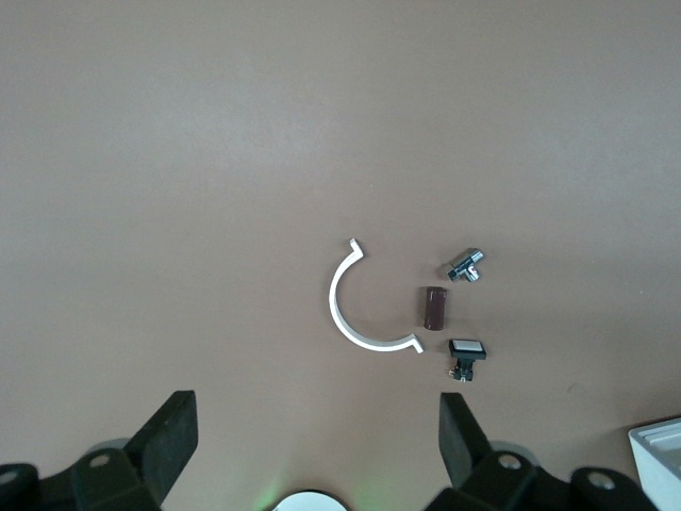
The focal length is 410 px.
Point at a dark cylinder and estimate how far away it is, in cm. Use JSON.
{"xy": [436, 295], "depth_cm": 60.5}
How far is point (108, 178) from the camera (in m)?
0.635
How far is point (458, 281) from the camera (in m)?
0.623
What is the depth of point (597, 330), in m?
0.620
